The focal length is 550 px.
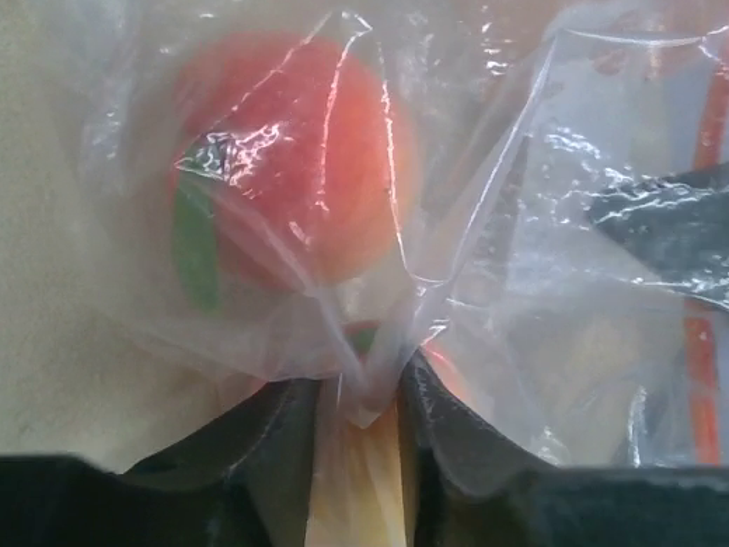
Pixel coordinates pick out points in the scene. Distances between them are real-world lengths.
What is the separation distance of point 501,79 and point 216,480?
0.631 ft

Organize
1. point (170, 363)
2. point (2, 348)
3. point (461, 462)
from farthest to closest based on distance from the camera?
1. point (170, 363)
2. point (2, 348)
3. point (461, 462)

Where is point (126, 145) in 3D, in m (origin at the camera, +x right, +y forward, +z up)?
(-0.067, 0.157, 0.036)

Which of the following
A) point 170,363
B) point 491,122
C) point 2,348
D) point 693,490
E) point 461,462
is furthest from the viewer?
point 491,122

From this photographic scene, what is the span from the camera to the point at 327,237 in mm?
153

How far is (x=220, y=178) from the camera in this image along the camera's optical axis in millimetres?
149

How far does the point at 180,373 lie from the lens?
0.575 ft

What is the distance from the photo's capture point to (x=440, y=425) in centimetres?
9.0

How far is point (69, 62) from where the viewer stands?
15.1 cm

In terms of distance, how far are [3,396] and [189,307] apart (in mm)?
50

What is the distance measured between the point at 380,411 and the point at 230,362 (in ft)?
0.166

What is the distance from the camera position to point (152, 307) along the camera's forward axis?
160mm

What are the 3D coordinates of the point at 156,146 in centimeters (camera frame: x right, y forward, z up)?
(-5.9, 15.6, 3.6)

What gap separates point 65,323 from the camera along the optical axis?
152mm

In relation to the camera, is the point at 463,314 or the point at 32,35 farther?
the point at 463,314

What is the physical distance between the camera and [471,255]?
0.620 ft

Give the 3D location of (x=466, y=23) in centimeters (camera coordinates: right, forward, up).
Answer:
(4.0, 21.0, 9.8)

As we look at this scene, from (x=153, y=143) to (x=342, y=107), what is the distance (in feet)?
0.183

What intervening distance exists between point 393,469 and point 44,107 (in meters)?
0.132

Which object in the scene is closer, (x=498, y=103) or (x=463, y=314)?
(x=463, y=314)

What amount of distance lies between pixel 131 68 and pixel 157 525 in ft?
0.487

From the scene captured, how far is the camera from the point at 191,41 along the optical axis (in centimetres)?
16.9

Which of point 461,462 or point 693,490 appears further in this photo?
point 461,462
